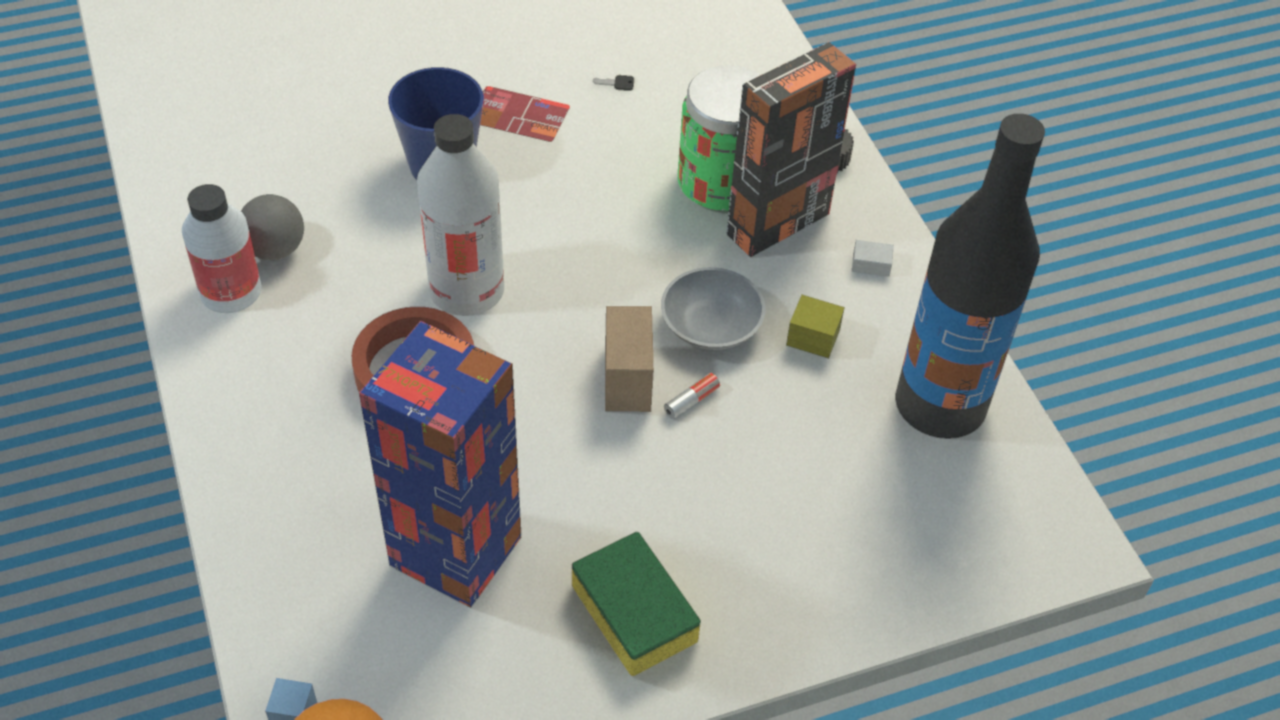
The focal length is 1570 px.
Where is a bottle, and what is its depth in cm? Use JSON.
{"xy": [461, 221], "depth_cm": 123.6}
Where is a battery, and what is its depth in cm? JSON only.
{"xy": [691, 395], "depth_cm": 126.2}
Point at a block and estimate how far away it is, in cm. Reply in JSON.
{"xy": [289, 699], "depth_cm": 106.9}
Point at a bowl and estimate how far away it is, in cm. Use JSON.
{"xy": [713, 308], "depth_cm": 133.3}
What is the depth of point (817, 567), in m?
1.180
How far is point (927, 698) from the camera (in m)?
2.056
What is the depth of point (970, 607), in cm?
116.2
